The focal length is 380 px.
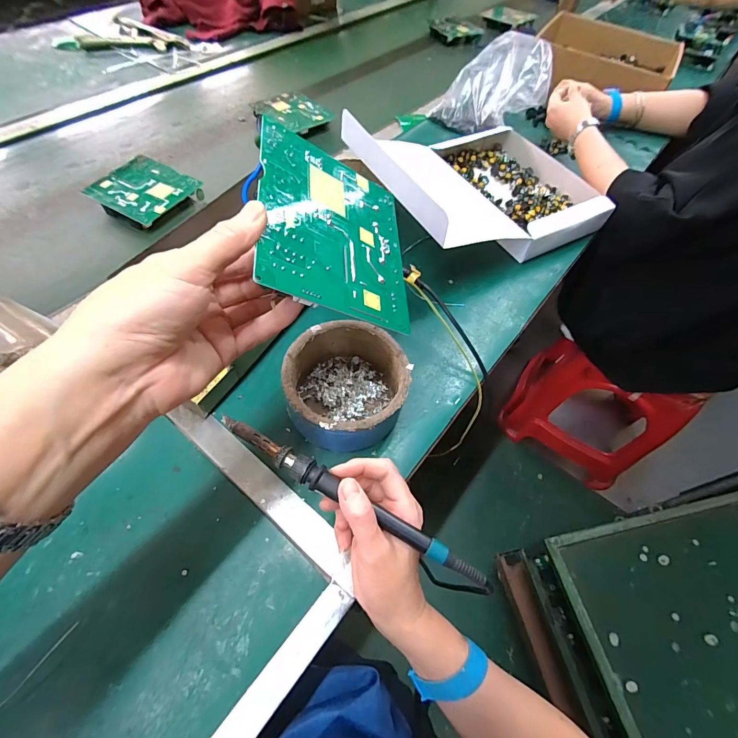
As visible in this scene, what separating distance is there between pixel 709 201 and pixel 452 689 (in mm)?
664

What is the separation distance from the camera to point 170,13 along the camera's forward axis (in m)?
0.95

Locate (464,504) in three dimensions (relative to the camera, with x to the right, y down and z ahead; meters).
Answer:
(0.290, 0.411, 1.156)

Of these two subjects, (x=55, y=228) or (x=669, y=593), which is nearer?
(x=55, y=228)

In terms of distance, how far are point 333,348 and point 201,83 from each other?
74.8cm

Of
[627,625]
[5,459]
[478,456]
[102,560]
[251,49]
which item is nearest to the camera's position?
[5,459]

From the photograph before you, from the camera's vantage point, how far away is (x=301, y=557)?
0.34 metres

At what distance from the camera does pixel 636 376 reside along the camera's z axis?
86.0 cm

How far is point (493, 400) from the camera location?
1.43 metres

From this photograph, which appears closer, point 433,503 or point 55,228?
point 55,228

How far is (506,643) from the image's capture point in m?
0.96

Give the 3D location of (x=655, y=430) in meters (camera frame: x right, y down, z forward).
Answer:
(0.713, 0.153, 0.946)

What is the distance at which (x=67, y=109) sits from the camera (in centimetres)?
73.5

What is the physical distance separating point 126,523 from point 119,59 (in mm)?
1021

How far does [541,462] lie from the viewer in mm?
1219

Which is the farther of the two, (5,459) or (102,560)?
(102,560)

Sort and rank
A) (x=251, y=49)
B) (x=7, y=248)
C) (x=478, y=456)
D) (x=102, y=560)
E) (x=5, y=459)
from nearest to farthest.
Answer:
1. (x=5, y=459)
2. (x=102, y=560)
3. (x=7, y=248)
4. (x=251, y=49)
5. (x=478, y=456)

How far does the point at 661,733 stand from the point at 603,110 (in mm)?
1127

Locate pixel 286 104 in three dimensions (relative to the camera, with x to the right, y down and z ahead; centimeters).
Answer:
(-15.9, -51.0, 73.5)

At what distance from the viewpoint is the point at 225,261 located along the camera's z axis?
0.19m

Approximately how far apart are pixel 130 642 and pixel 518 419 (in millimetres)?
1131

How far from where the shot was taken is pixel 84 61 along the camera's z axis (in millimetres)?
830

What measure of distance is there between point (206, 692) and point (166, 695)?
30 mm
